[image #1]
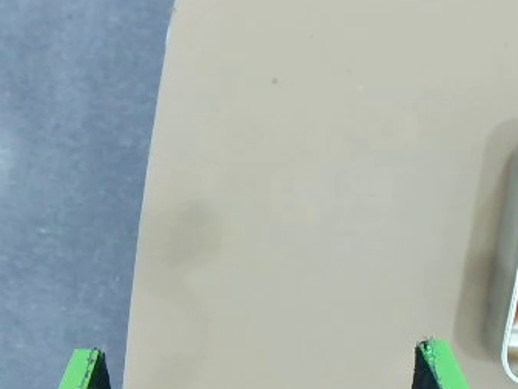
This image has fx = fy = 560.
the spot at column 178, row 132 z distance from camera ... 37.4 centimeters
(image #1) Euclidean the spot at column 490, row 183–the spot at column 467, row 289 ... 8.2 centimeters
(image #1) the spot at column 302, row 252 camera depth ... 38.5 centimeters
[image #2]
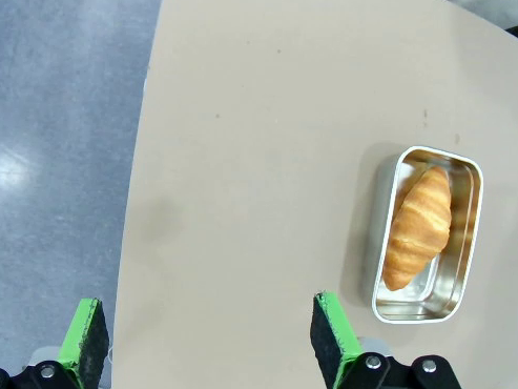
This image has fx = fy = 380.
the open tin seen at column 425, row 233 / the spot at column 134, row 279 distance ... 30.8 centimeters
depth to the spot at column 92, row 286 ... 118.5 centimeters
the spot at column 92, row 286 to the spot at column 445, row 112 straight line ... 117.3 centimeters
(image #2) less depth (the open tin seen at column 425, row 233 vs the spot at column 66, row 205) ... The open tin seen at column 425, row 233
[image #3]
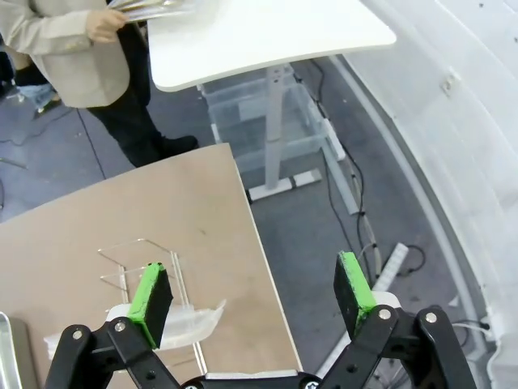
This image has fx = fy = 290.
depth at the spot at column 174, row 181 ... 47.6 centimeters
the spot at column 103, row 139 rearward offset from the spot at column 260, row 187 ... 27.4 centimeters
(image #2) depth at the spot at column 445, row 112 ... 42.9 centimeters
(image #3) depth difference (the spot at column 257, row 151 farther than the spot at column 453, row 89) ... 46.3 centimeters
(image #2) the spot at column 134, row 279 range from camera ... 36.7 centimeters
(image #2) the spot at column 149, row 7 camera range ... 117.8 centimeters
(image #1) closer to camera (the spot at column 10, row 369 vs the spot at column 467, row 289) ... The spot at column 467, row 289
